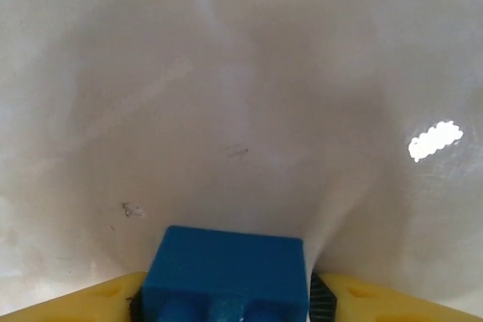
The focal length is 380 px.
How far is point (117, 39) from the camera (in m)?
0.07
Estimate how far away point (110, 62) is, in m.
0.07
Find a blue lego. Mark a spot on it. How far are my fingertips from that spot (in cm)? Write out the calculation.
Where the fingertips would meet: pixel (235, 291), depth ≈ 9.3 cm
Blue lego: pixel (225, 293), depth ≈ 7.1 cm
Forward = object depth - fingertip depth = 7.1 - 9.3 = -2.2 cm
Right of the fingertips ≈ -0.2 cm
Down from the fingertips ≈ -0.8 cm
Distance = sqrt(forward^2 + right^2 + down^2) = sqrt((-2.2)^2 + (-0.2)^2 + (-0.8)^2) = 2.3 cm
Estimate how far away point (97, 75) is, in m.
0.08
